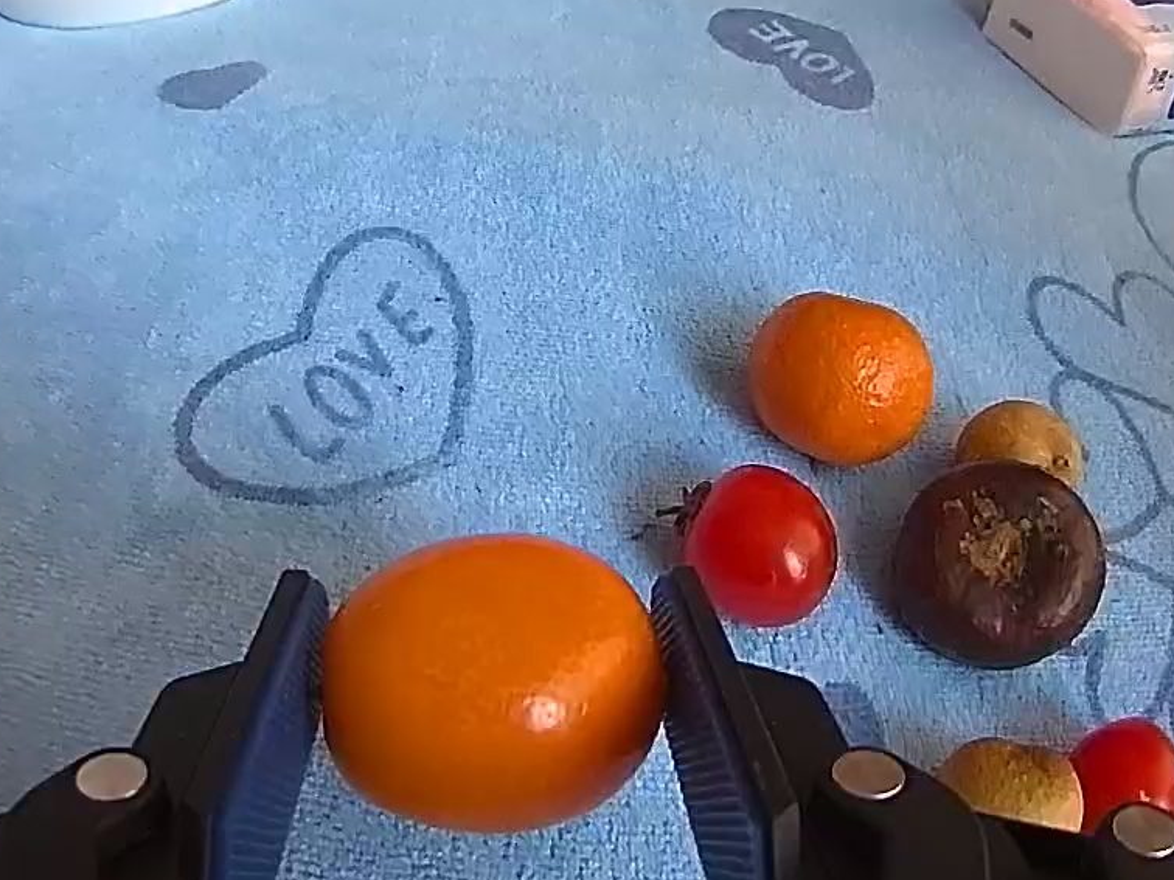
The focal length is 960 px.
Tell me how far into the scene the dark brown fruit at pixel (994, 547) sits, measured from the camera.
0.157 meters
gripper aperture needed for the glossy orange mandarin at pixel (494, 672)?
0.038 meters
